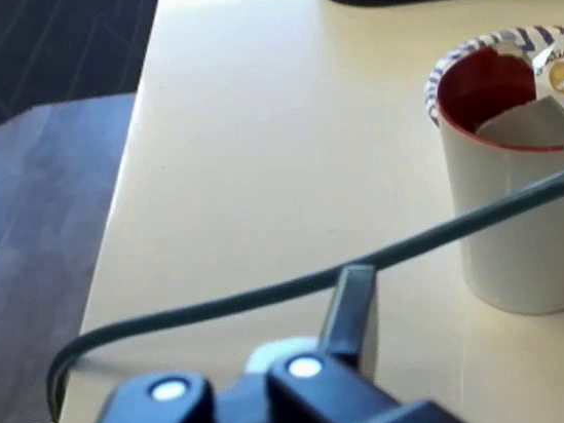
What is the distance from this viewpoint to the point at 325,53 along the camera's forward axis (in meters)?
0.579

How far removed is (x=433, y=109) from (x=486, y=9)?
0.296 metres

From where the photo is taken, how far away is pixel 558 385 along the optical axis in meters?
0.320

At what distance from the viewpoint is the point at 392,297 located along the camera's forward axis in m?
0.380

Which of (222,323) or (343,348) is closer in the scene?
(343,348)

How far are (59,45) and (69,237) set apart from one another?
0.943 metres

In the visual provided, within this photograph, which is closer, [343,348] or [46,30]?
[343,348]

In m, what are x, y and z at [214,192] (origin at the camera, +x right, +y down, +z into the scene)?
(-0.039, -0.012, 0.475)

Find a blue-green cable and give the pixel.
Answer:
[481, 217]

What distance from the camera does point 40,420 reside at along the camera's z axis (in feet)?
4.880

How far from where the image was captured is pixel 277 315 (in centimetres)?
38.5

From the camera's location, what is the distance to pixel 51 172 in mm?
2060

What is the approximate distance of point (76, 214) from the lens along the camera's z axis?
191.6 cm

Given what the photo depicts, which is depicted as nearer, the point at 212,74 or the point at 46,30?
the point at 212,74

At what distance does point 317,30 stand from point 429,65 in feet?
0.349

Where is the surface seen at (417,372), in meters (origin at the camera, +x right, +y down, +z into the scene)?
(0.062, 0.074, 0.341)

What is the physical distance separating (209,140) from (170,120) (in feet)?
0.134

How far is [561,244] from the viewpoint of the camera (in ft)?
1.039
